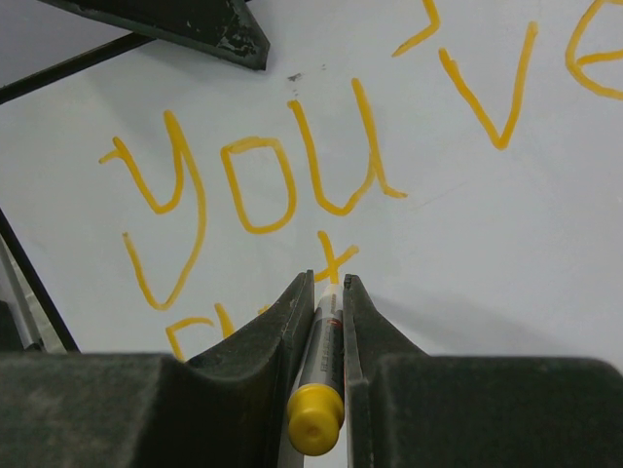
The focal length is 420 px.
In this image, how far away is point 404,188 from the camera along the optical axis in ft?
0.599

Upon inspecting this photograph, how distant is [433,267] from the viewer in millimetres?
189

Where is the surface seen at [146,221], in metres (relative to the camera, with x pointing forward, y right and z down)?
(0.200, -0.075, -0.006)

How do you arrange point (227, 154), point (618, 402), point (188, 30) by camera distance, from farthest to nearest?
point (227, 154), point (188, 30), point (618, 402)

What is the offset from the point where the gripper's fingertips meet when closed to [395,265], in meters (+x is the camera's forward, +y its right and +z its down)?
(0.042, 0.032, -0.004)

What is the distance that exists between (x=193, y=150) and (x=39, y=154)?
70mm

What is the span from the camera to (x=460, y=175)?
0.178 meters

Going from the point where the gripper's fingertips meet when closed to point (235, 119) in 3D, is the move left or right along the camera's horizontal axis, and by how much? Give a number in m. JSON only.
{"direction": "left", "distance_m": 0.039}

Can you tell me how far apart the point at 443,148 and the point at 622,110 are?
2.93 inches

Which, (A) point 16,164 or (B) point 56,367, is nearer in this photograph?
(B) point 56,367

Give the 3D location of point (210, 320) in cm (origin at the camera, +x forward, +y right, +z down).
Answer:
(20.9, -4.8, 4.2)

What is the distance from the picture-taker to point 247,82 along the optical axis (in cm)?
18.0

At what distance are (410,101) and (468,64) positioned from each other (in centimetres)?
2.8

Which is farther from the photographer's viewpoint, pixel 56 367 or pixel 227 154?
pixel 227 154

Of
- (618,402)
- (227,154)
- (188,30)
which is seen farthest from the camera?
(227,154)

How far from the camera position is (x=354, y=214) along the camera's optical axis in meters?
0.188

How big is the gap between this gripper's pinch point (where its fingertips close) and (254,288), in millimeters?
63

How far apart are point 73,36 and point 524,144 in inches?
23.04

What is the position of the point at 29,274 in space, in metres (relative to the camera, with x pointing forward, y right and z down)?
(0.213, -0.135, 0.019)

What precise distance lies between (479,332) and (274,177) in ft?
0.392

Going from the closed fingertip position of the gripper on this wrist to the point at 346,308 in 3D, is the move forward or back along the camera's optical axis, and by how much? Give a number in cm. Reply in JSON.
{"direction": "back", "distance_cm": 4.0}

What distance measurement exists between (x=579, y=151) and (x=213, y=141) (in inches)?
6.16

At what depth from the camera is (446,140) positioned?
17.6cm

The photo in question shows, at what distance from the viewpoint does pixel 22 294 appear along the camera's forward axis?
487mm

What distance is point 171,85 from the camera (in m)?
0.183

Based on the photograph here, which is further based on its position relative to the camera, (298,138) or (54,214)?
(54,214)

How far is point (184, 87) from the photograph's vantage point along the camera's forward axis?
0.183 m
